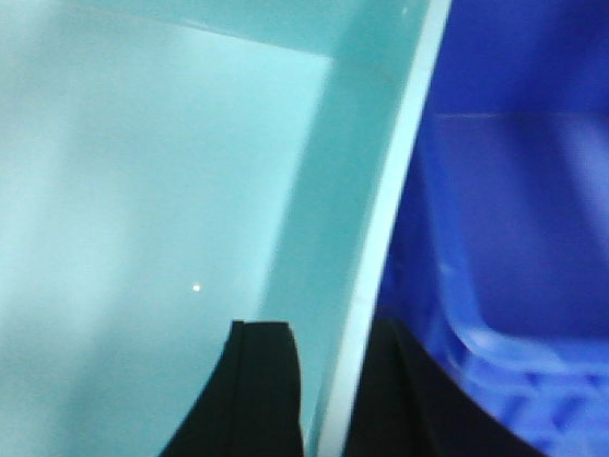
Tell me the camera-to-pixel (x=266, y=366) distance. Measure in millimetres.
93

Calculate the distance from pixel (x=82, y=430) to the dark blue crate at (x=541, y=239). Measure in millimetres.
434

